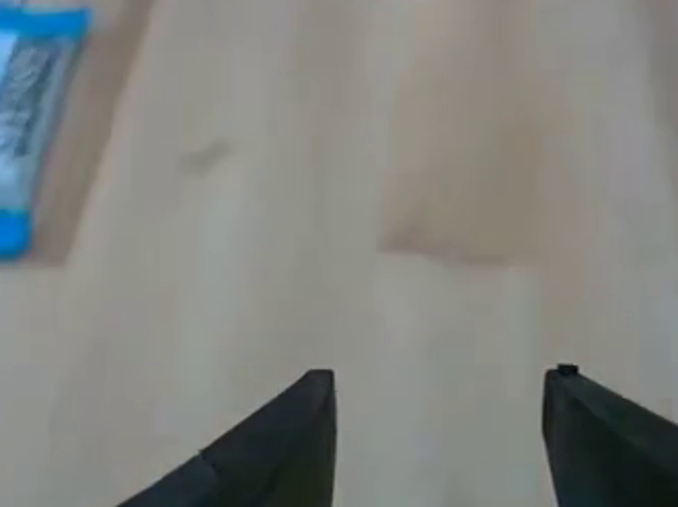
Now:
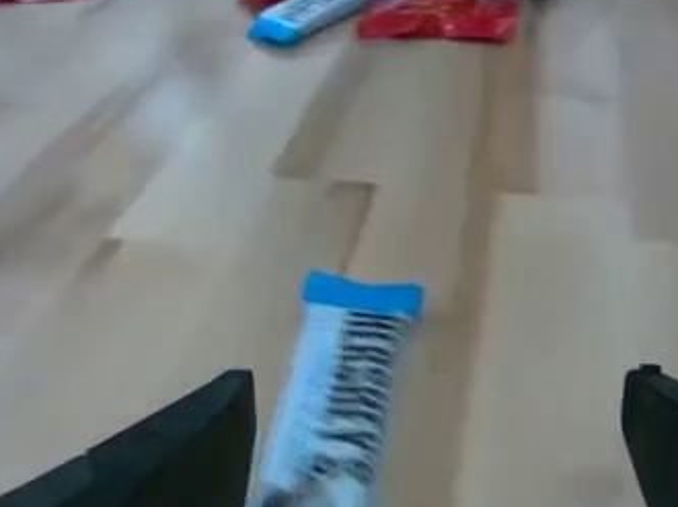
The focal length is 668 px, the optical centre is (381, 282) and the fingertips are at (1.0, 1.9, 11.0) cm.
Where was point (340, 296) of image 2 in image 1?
[15, 23]
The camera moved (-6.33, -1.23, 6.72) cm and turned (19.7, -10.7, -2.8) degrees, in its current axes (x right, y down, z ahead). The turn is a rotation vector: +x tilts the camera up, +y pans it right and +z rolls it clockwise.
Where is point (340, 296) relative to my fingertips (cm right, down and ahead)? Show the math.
Match in image 1: (15, 23)
Lens distortion: small
Corrected for the turn = (15, 23) rotated by (-19.7, 10.7, 2.8) degrees = (188, 262)
Disparity in x = 188 - 340 = -152 px
Pixels from centre = 188 - 381 = -193 px
Depth = (focal length × move right - pixels from centre × move ahead) / disparity = (668 × (-6.33) - (-193) × 6.72) / (-152) = (-4228.44 - (-1296.96)) / (-152) = -2931.48 / (-152) = 19.3 cm
Right of the camera = (x - centre x) × depth / focal length = (340 - 381) × 19.3 / 668 = -1.2 cm
Down from the camera = (y - centre y) × depth / focal length = (296 - 282) × 19.3 / 668 = 0.4 cm
From the fingertips = (right, down, depth) - fingertips = (-1.2, 0.4, 19.3) - (1.0, 1.9, 11.0) = (-2.2, -1.5, 8.3) cm
Between the fingers? no
